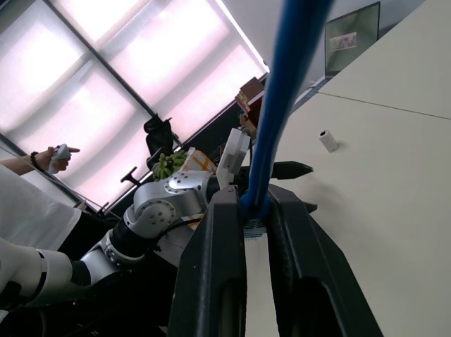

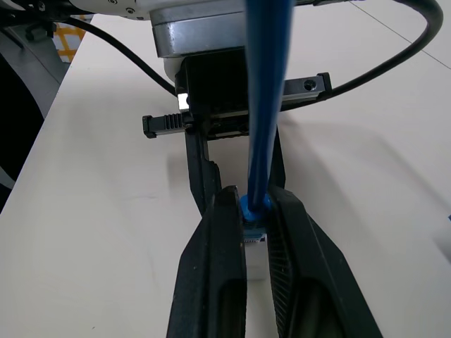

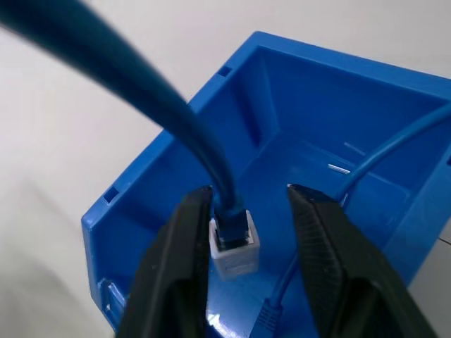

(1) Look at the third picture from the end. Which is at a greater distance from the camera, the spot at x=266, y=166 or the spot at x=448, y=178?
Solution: The spot at x=448, y=178
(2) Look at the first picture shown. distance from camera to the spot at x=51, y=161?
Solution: 100.4 centimetres
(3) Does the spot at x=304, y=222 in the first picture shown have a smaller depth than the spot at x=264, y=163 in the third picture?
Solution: Yes
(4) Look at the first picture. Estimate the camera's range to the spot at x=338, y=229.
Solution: 33.6 centimetres
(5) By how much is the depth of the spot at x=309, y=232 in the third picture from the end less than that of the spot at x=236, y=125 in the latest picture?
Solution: 10.8 centimetres
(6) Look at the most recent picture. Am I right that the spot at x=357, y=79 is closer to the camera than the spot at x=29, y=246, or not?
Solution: Yes
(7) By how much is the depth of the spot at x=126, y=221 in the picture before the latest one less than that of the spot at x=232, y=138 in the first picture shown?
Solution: 15.3 centimetres
